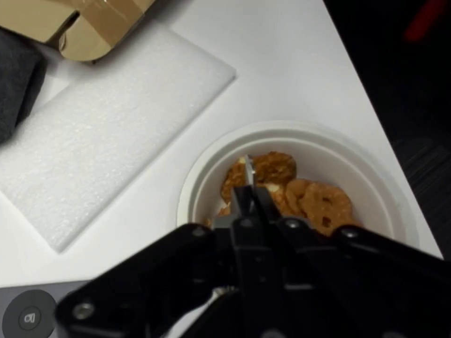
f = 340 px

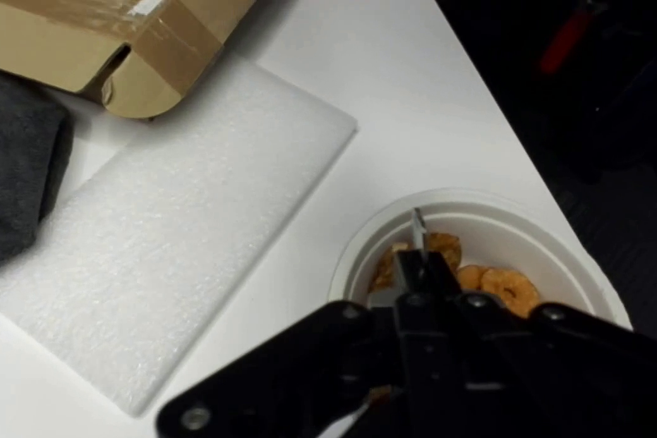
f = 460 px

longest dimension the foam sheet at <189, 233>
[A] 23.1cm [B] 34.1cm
A
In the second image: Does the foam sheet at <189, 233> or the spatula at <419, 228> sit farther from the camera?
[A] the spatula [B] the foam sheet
B
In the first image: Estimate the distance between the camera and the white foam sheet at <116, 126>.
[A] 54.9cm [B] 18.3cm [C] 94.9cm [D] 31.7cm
D
